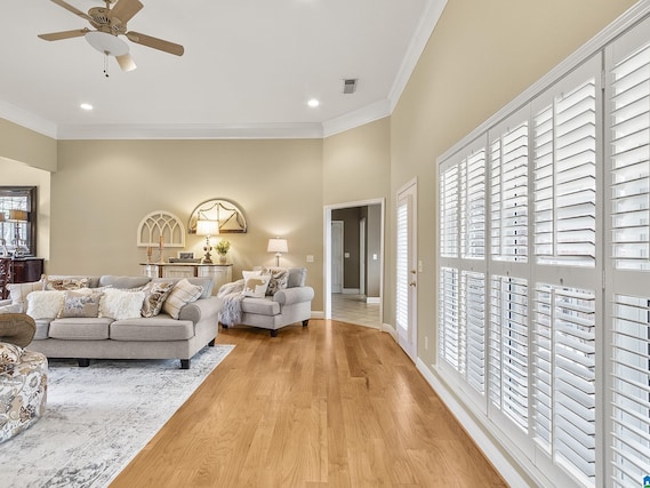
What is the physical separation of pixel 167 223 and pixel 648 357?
6728mm

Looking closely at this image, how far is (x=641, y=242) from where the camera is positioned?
3.60 feet

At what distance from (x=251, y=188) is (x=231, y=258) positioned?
139cm

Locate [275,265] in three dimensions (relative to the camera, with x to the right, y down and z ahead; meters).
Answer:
(-0.92, 0.40, 6.35)

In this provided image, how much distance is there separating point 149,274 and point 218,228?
150cm

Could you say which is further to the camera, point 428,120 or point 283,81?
point 283,81

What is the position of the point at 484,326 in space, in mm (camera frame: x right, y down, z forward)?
(969, 500, 2136)

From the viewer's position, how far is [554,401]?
1.47m

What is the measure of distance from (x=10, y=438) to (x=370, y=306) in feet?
20.6

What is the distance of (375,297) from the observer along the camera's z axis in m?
8.14

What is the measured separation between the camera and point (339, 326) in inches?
223

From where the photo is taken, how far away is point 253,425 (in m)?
2.38

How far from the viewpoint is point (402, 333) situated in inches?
170

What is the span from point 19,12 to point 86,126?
3.51 meters

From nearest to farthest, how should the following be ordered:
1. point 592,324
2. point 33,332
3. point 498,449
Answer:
1. point 592,324
2. point 498,449
3. point 33,332

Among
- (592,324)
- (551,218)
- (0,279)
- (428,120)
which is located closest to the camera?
(592,324)

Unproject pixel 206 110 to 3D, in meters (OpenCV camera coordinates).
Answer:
(-1.96, -2.20, 5.58)

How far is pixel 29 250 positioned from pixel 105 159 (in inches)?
95.0

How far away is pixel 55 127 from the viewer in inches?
245

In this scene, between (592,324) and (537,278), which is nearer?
(592,324)

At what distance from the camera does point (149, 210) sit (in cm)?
645

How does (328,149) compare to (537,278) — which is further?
(328,149)

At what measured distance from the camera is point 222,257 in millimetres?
6278
